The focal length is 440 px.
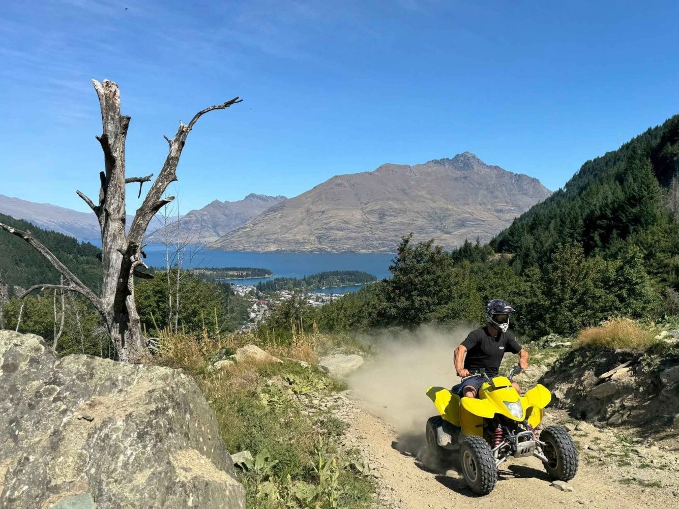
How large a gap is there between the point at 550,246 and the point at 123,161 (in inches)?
3191

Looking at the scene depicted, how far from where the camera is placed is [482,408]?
17.2 ft

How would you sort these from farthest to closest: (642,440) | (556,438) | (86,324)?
(86,324)
(642,440)
(556,438)

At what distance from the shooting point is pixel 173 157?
752 cm

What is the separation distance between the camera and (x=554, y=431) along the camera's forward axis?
17.3 feet

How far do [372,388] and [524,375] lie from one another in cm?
424

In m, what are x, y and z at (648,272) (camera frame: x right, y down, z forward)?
(27.74, 1.61, 38.21)

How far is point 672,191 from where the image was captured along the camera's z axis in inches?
3073

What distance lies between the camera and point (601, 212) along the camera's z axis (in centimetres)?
6994

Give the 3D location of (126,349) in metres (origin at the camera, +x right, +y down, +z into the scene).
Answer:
(-3.50, 1.57, 7.27)

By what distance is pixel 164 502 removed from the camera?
3296mm

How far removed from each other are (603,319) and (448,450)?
72.8ft

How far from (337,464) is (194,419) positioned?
2407mm

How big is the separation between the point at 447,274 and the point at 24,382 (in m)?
24.0

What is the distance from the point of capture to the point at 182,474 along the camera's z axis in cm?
347

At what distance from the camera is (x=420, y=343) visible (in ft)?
67.0

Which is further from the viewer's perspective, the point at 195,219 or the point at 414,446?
the point at 195,219

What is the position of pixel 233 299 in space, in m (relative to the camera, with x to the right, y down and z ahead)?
(-12.51, 5.33, 52.07)

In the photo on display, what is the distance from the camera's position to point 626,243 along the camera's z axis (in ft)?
178

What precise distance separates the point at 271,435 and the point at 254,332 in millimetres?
8613

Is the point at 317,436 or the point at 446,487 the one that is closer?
the point at 446,487

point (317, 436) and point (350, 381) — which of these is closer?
point (317, 436)

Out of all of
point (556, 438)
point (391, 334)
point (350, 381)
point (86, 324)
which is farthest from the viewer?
point (86, 324)
